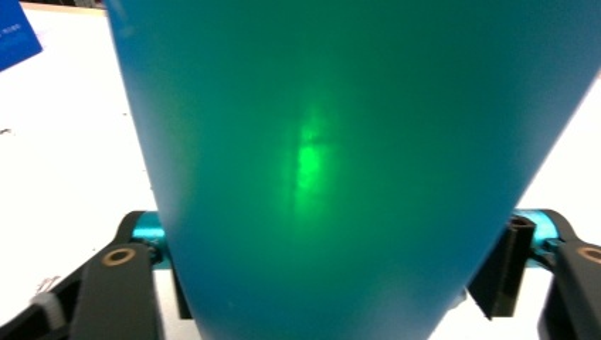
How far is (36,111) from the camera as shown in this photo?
0.232m

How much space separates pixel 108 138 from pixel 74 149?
0.021 meters

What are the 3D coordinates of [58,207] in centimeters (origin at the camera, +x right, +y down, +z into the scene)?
(-13.0, 2.0, 16.5)

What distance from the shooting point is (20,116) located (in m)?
0.225

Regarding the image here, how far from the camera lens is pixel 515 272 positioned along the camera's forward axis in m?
0.078

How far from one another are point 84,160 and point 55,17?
32.9cm

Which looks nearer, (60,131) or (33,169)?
(33,169)

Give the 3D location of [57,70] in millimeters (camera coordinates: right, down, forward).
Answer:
(-225, -93, 284)

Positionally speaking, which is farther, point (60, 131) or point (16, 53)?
point (16, 53)

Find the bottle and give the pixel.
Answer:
[340,163]

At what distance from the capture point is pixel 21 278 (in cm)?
13.5

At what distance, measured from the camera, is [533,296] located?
0.452 ft

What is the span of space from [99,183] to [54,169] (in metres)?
0.035

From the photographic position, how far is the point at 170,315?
0.401 ft

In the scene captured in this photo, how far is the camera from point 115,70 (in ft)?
0.944

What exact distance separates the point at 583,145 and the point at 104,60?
42.0cm

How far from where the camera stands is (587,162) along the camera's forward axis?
0.210 metres
